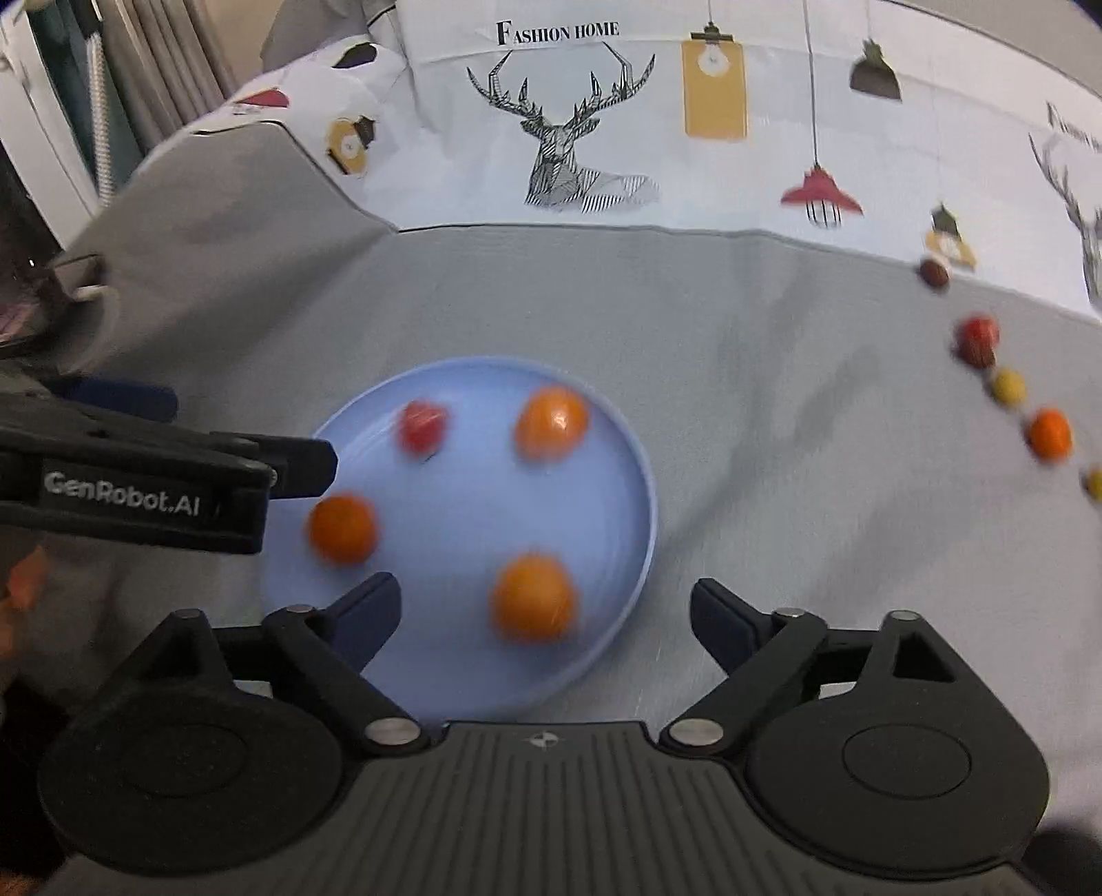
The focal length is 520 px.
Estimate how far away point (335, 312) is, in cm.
38.0
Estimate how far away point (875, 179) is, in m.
0.366
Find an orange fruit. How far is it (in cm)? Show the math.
Position in the image: (534, 602)
Endpoints: (534, 553), (534, 640)
Span in pixels = 640 − 553 = 87 px
Actual span ≈ 3.8 cm
Depth = focal length × actual span ÷ span in pixels = 520 × 3.8 ÷ 87 = 22.7 cm
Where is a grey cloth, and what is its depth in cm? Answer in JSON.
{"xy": [839, 471], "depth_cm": 25.3}
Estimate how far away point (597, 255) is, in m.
0.389
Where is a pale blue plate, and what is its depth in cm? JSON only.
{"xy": [456, 515], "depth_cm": 26.8}
